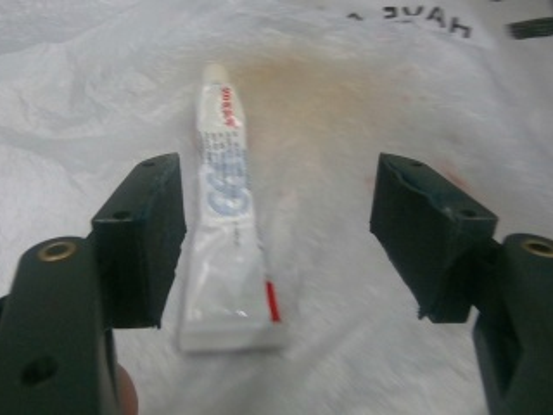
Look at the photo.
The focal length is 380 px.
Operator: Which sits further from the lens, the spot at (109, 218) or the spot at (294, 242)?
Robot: The spot at (294, 242)
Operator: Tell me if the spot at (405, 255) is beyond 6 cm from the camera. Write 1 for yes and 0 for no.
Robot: 1
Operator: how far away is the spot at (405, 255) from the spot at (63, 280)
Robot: 7.6 cm
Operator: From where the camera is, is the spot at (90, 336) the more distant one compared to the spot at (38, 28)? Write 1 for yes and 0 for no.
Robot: 0
